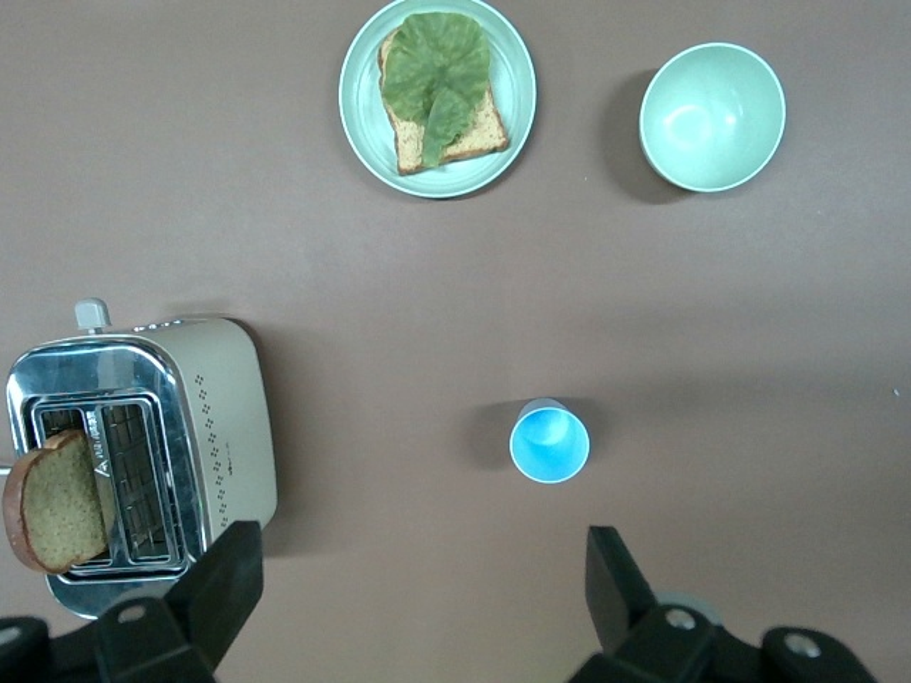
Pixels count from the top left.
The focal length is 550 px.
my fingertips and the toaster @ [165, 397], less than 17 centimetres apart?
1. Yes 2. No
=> 2. No
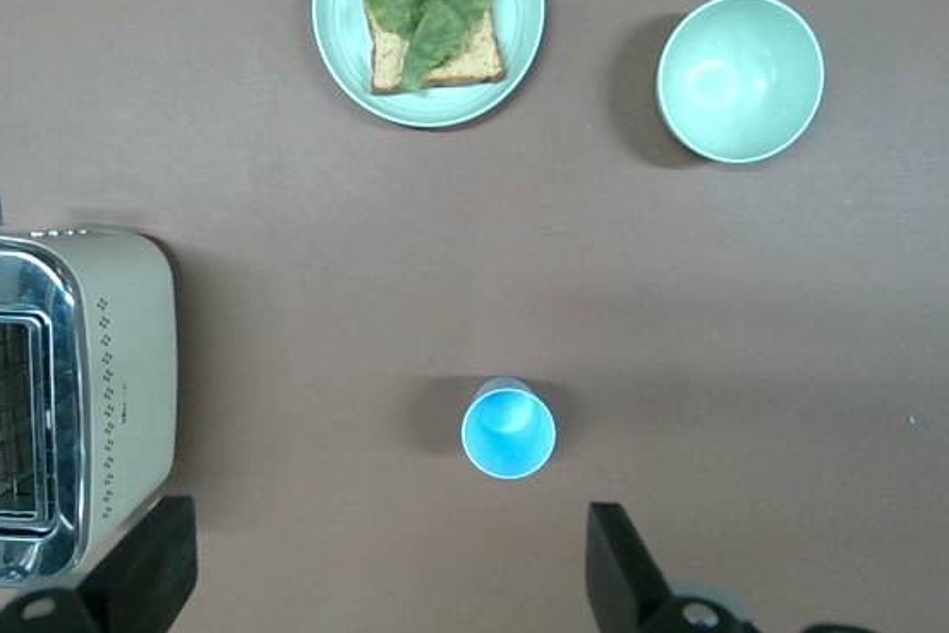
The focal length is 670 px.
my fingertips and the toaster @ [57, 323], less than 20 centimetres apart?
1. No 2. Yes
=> 1. No
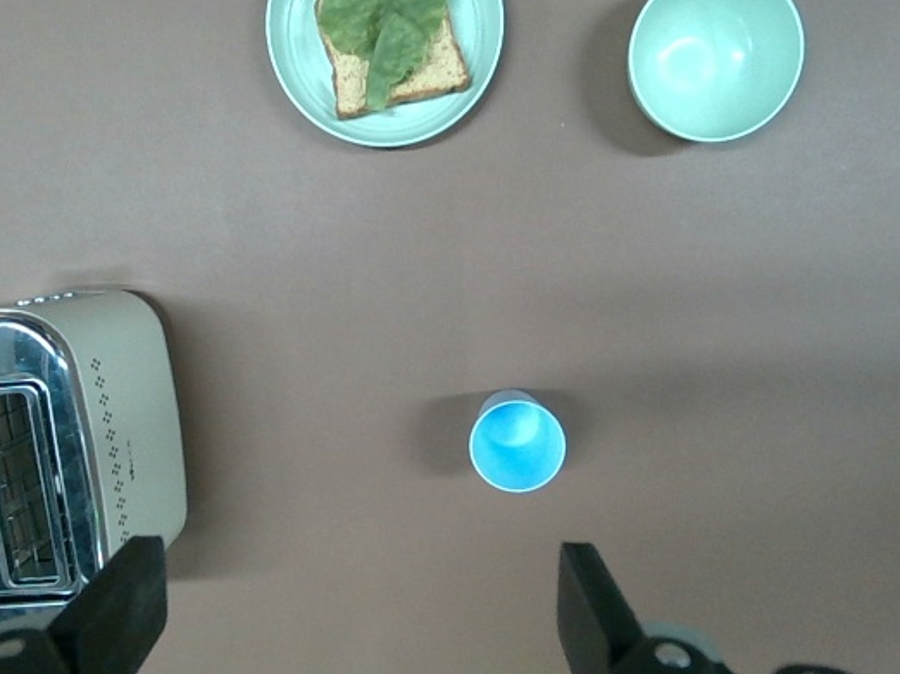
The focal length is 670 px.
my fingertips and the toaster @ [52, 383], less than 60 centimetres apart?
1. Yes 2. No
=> 1. Yes
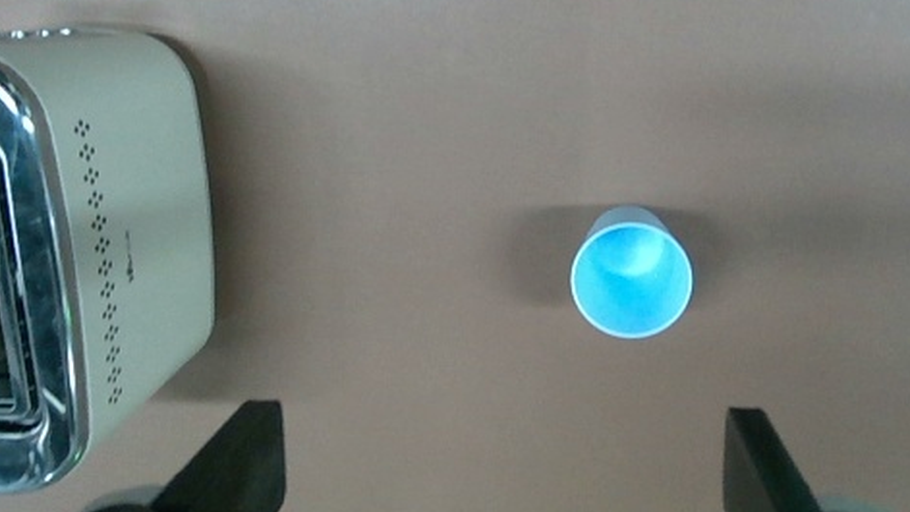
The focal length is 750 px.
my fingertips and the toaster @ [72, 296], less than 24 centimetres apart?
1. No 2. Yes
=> 1. No
